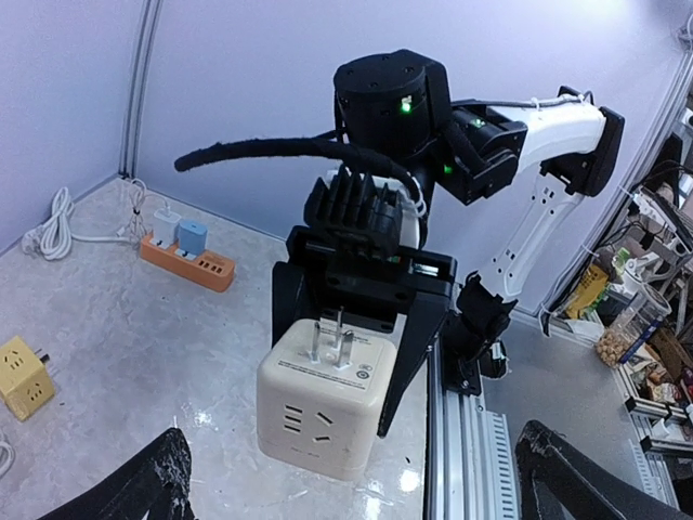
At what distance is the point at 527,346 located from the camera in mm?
724

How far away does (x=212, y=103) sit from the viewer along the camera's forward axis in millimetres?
689

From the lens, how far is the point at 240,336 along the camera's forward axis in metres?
0.51

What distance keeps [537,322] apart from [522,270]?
1.251 ft

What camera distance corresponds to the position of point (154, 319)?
47.9cm

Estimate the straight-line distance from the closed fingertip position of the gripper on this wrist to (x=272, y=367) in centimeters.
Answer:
6.7

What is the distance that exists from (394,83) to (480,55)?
1.621ft

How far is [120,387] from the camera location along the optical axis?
37.8 centimetres

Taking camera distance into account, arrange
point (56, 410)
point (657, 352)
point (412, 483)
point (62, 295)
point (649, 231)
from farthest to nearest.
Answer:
point (657, 352) → point (649, 231) → point (62, 295) → point (412, 483) → point (56, 410)

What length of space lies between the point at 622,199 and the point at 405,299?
0.71m

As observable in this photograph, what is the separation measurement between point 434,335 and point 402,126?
125mm

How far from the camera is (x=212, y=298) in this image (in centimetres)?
55.1

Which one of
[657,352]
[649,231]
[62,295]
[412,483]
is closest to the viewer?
[412,483]

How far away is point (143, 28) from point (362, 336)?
770mm

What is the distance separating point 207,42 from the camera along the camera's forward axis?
62.4 cm

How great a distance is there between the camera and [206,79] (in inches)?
26.13

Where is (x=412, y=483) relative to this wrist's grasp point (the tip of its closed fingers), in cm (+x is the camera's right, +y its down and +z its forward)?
(7.7, 22.1, 31.5)

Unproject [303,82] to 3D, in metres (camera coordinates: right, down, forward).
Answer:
(-0.081, -0.325, 0.648)

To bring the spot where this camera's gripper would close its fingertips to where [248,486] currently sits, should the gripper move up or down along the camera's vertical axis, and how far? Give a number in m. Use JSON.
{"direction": "down", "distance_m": 0.188}

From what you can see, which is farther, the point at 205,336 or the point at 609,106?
the point at 609,106

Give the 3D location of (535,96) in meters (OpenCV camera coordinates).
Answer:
(0.341, -0.297, 0.595)

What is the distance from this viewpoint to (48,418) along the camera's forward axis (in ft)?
1.00

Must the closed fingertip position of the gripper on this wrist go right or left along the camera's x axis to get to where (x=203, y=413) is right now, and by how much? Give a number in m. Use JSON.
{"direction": "left", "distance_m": 0.169}

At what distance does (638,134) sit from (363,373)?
30.55 inches

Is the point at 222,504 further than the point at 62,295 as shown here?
No

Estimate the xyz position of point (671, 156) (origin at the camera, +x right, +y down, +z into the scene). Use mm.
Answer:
(656, -211, 559)

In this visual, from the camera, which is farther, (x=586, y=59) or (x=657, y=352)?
(x=657, y=352)
